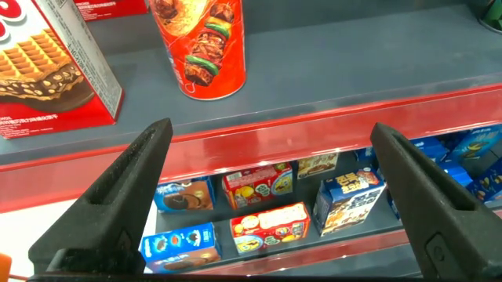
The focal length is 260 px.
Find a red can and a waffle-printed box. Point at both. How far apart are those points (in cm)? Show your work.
Red can: at (201, 23), depth ≈ 18.5 cm
Waffle-printed box: at (61, 90), depth ≈ 19.2 cm
Difference in the image plane ≈ 11.7 cm
Depth difference = 19.2 − 18.5 = 0.7 cm
Total distance = √(difference in the image plane² + depth difference²) = √(11.7² + 0.7²) = 11.7 cm
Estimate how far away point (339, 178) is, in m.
0.454
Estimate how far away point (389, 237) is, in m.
0.537
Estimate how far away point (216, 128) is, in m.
0.225
